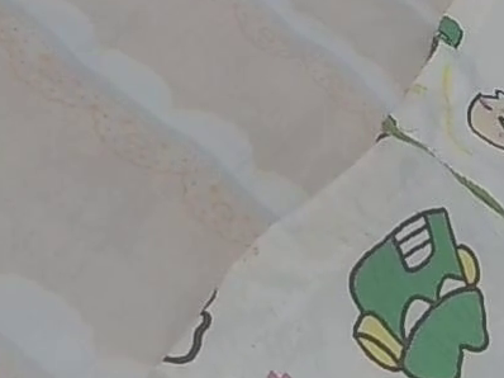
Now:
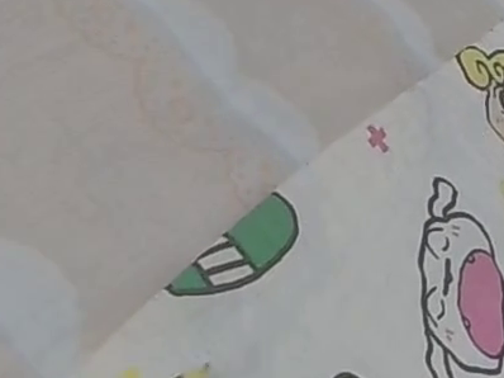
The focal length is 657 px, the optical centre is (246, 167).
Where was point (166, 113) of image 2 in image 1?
[261, 37]
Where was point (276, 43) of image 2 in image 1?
out of view
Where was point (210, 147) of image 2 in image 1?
[292, 56]
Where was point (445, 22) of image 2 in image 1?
out of view
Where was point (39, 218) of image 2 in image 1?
[213, 98]
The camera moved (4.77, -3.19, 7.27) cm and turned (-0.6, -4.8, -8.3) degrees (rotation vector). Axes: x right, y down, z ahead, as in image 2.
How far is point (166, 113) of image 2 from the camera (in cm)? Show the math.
In image 1: (261, 37)
Lens distortion: small
Corrected for the turn = (261, 37) rotated by (0.6, 4.8, 8.3) degrees = (336, 37)
Disparity in x = 336 - 166 = 170 px
Pixels from centre = 336 - 246 = 90 px
Depth = (focal length * move right - pixels from centre * move ahead) / disparity = (657 * 4.77 - 90 * 7.27) / 170 = (3133.89 - 654.3) / 170 = 2479.59 / 170 = 14.6 cm
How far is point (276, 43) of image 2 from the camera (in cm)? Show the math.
In image 1: out of view, so can't triangulate
Depth by eye ~ 17.5 cm
